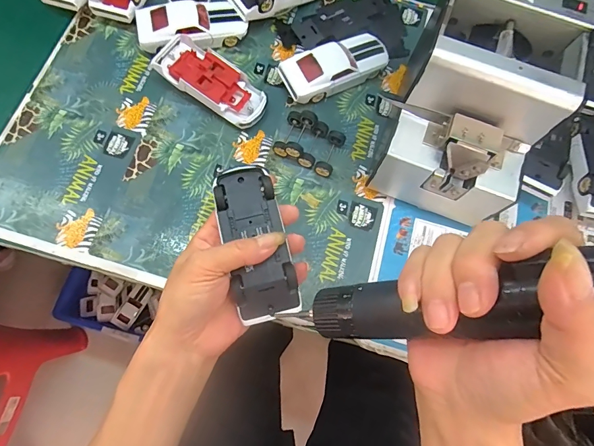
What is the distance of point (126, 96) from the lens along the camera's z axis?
43.2cm

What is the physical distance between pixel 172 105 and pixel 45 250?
20.8 centimetres

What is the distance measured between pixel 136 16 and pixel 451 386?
0.487 metres

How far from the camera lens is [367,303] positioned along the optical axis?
9.00 inches

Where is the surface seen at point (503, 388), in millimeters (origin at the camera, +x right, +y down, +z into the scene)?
(96, 78, 178)

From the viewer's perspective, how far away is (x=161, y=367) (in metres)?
0.276

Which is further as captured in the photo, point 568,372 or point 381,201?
point 381,201

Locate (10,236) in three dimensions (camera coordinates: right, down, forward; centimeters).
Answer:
(-29.4, 1.4, 37.3)

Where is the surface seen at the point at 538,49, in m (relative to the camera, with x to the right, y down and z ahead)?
(0.226, -0.163, 0.357)

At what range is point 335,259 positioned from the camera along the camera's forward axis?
39.1 cm

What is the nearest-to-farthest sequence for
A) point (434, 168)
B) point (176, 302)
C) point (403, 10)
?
1. point (176, 302)
2. point (434, 168)
3. point (403, 10)

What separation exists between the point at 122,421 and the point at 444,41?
1.274 feet

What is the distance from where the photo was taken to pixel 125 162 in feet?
1.331

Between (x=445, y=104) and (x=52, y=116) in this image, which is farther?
(x=52, y=116)

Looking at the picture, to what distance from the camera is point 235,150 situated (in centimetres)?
42.1

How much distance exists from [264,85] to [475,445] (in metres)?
0.402

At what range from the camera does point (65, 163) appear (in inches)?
15.79

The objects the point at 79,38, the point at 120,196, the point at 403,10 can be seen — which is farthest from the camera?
the point at 403,10

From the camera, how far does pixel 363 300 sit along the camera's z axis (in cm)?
23.0

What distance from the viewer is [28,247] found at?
1.213ft

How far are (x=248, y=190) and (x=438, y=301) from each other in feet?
0.593

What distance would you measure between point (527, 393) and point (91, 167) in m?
0.425

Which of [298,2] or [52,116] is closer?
[52,116]
